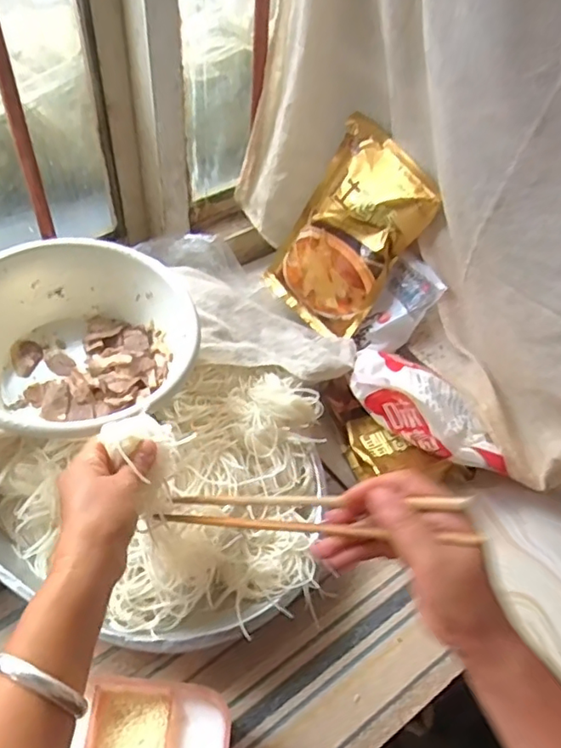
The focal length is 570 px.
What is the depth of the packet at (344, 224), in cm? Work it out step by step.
Opposite edges: (401, 149), (291, 309)
Physical size ≈ 27.2 cm
Size in the image = √((401 − 291)² + (309 − 149)²) = 194 px
Distance = focal length × physical size / size in the image = 570 × 27.2 / 194 = 79.9 cm
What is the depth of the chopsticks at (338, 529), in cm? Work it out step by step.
Opposite edges: (154, 514), (479, 535)
Physical size ≈ 23.9 cm
Size in the image = √((479 − 154)² + (535 − 514)²) = 326 px
Distance = focal length × physical size / size in the image = 570 × 23.9 / 326 = 41.8 cm
